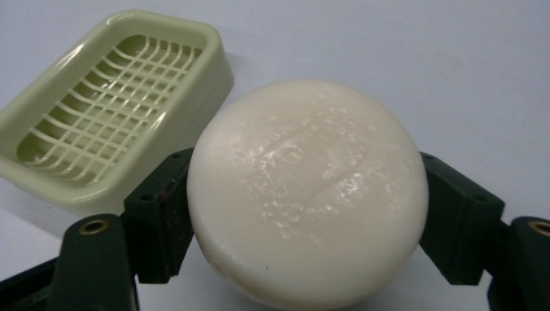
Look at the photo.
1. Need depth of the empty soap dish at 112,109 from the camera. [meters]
About 0.157 m.
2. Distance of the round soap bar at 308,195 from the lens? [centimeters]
About 6.1 cm.
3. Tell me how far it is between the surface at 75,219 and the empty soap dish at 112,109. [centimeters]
Roughly 6.1 cm.
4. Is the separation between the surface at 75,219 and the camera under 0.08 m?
Nope
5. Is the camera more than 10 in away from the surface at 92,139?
Nope
